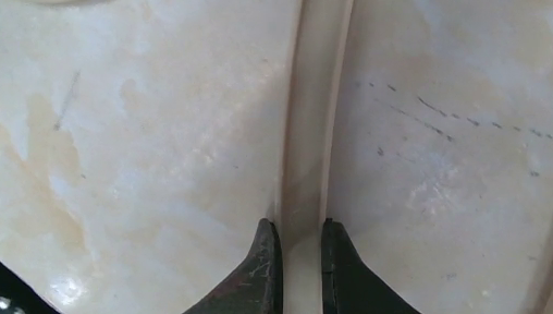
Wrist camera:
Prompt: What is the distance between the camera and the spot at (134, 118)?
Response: Approx. 14.8cm.

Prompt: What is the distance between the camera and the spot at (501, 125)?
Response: Approx. 13.5cm.

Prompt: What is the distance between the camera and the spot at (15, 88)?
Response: Approx. 15.0cm.

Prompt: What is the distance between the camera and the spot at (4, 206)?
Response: Approx. 16.0cm.

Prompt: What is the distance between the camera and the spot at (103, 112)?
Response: Approx. 14.9cm.

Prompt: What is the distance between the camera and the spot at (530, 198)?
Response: Approx. 14.0cm.

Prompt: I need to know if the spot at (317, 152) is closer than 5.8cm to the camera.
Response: No.

